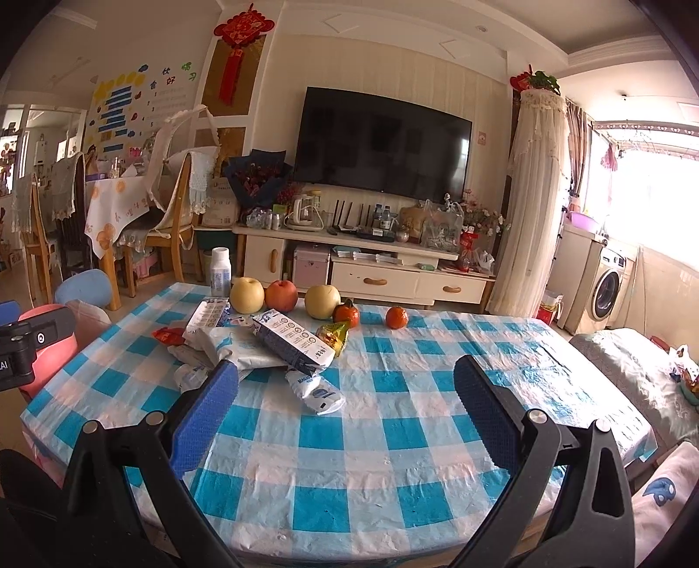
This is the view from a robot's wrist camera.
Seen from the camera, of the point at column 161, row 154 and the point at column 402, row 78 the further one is the point at column 402, row 78.
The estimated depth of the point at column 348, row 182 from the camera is 1.73 metres.
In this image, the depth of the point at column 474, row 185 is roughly 1.79 metres.
